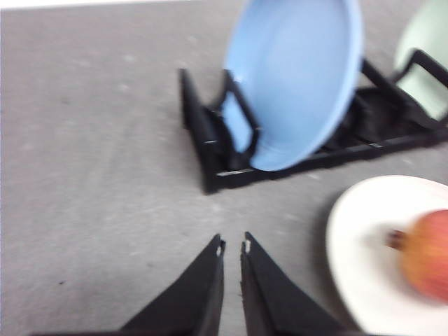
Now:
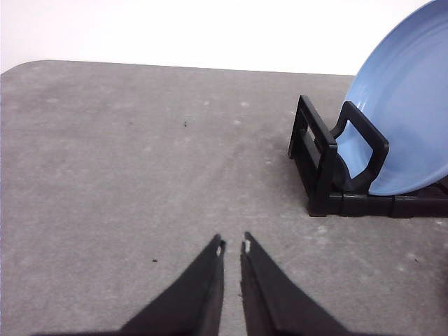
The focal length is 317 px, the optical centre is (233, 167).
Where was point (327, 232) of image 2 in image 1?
[220, 210]
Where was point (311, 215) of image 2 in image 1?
[205, 194]
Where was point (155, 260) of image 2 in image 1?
[61, 283]
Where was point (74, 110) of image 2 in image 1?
out of view
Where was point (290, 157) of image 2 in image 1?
[184, 128]
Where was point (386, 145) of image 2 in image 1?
[260, 130]
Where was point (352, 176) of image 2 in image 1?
[237, 149]
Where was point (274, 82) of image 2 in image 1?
[161, 18]
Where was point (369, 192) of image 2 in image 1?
[252, 166]
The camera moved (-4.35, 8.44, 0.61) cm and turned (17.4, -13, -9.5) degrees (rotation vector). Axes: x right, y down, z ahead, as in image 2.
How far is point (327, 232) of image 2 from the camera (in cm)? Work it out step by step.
In image 1: (220, 210)
Lens distortion: small
Without the rotation = (220, 210) rotated by (-17.4, 13, 9.5) degrees = (279, 320)
Disparity in y = 320 - 232 = 88 px
Pixels from centre = 320 - 167 = 153 px
Depth = (focal length * move down - pixels from centre * move ahead) / disparity = (317 * 8.44 - 153 * 0.61) / 88 = (2675.48 - 93.33) / 88 = 2582.15 / 88 = 29.3 cm
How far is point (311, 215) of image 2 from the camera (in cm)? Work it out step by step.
In image 1: (205, 194)
Lens distortion: small
Without the rotation = (205, 194) rotated by (-17.4, 13, 9.5) degrees = (265, 298)
Disparity in y = 298 - 215 = 83 px
Pixels from centre = 298 - 167 = 131 px
Depth = (focal length * move down - pixels from centre * move ahead) / disparity = (317 * 8.44 - 131 * 0.61) / 83 = (2675.48 - 79.91) / 83 = 2595.57 / 83 = 31.3 cm
